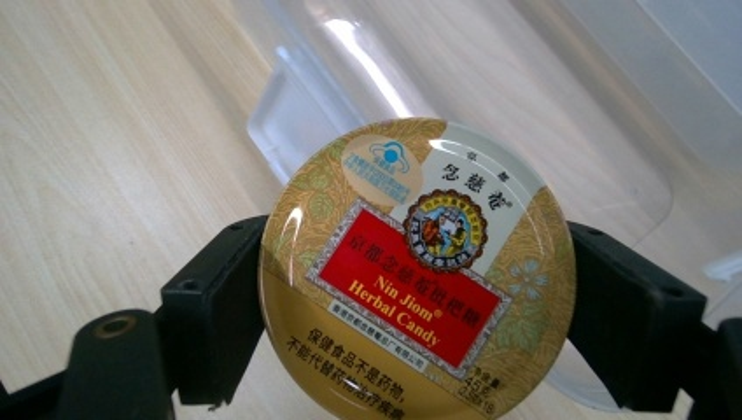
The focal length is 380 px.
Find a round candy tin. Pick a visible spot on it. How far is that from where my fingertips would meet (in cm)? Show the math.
Where the fingertips would meet: at (400, 239), depth ≈ 11.2 cm
Round candy tin: at (419, 258), depth ≈ 7.9 cm
Ahead = object depth − fingertip depth = 7.9 − 11.2 = -3.3 cm
Right of the fingertips ≈ 0.1 cm
Down from the fingertips ≈ 0.1 cm
Straight-line distance = √(ahead² + right² + down²) = √((-3.3)² + 0.1² + 0.1²) = 3.3 cm
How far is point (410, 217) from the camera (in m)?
0.079
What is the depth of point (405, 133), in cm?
8.0
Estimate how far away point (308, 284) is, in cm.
8.0
